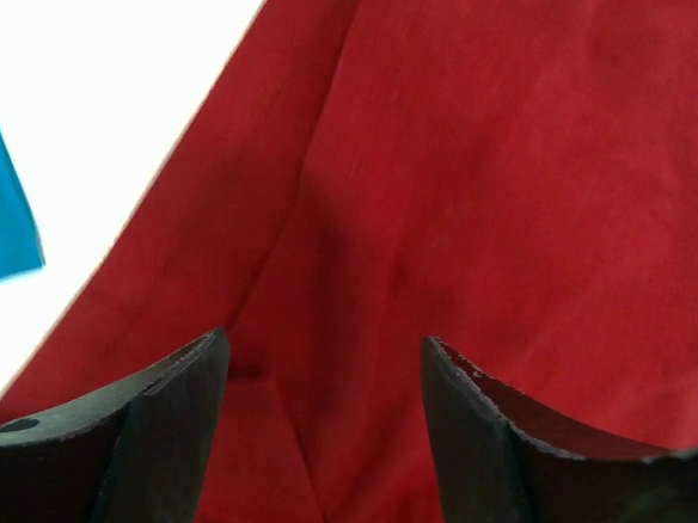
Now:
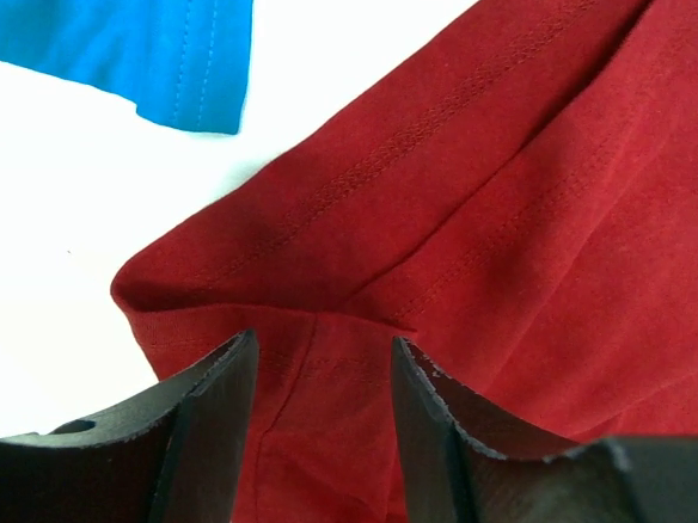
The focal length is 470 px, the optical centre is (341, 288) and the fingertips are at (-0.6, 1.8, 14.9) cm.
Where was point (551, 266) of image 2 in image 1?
[362, 291]
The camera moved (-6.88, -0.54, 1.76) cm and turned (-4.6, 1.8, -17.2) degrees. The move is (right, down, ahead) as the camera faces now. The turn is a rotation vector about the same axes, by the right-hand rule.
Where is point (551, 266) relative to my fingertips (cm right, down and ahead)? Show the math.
Same point in image 1: (362, 291)
Lens distortion: small
Without the rotation = (362, 291) rotated by (4.6, -1.8, 17.2) degrees = (351, 258)
Parallax in x = 351 - 551 = -200 px
Pixels from centre = 351 - 341 = 10 px
Depth = (focal length * move right - pixels from centre * move ahead) / parallax = (470 * (-6.88) - 10 * 1.76) / (-200) = (-3233.6 - 17.6) / (-200) = -3251.2 / (-200) = 16.3 cm
Right of the camera = (x - centre x) * depth / focal length = (551 - 341) * 16.3 / 470 = 7.3 cm
Down from the camera = (y - centre y) * depth / focal length = (266 - 288) * 16.3 / 470 = -0.8 cm
From the fingertips = (right, down, depth) - fingertips = (7.3, -0.8, 16.3) - (-0.6, 1.8, 14.9) = (7.9, -2.6, 1.4) cm
Between the fingers? no
